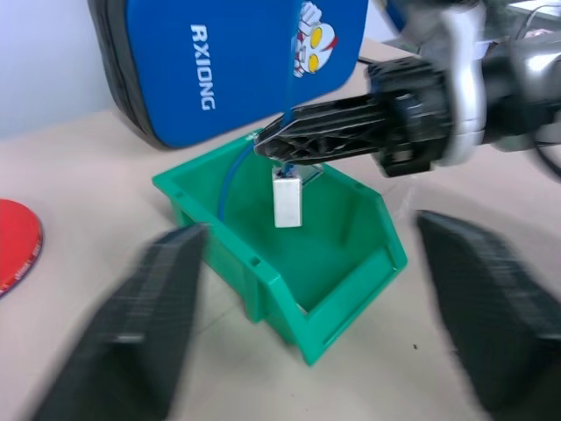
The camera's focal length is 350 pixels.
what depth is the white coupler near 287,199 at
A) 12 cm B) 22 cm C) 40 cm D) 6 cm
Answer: B
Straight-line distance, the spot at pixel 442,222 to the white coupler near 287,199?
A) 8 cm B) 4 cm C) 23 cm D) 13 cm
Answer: D
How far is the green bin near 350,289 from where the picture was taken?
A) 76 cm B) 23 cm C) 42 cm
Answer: B
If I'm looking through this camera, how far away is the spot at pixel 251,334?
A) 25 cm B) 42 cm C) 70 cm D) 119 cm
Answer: A
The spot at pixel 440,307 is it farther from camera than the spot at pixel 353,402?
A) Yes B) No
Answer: B
